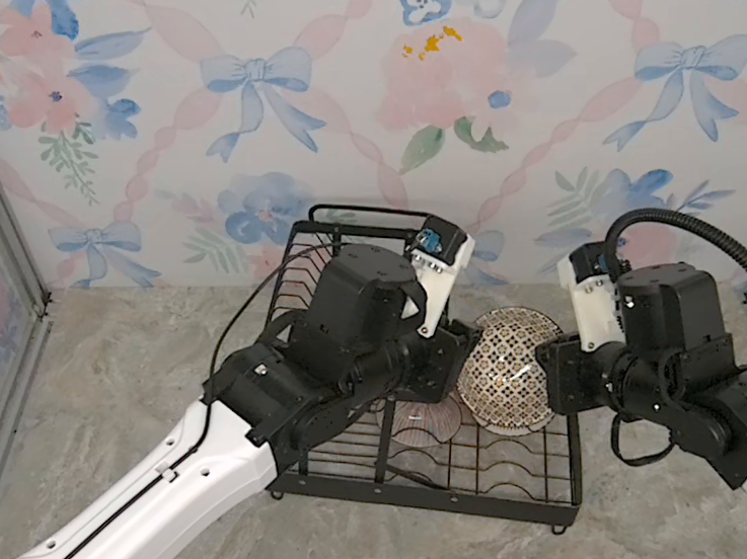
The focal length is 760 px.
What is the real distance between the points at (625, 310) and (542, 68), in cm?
53.0
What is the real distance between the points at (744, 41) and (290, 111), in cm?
58.4
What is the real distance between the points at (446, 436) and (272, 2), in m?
0.590
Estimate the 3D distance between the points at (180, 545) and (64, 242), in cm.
84.3
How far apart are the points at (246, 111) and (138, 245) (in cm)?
30.2
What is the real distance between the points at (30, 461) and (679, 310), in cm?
86.4
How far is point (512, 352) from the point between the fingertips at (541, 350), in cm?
2.9
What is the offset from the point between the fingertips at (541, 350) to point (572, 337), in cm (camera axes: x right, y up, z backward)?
0.3, 0.9, 9.9
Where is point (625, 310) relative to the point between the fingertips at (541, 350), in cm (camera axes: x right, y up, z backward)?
1.6, 2.5, 19.4
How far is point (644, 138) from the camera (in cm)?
105.5
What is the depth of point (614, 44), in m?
0.950
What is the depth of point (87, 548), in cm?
44.5
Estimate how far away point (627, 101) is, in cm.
101.6
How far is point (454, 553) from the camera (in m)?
0.949
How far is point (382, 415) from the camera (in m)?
0.823
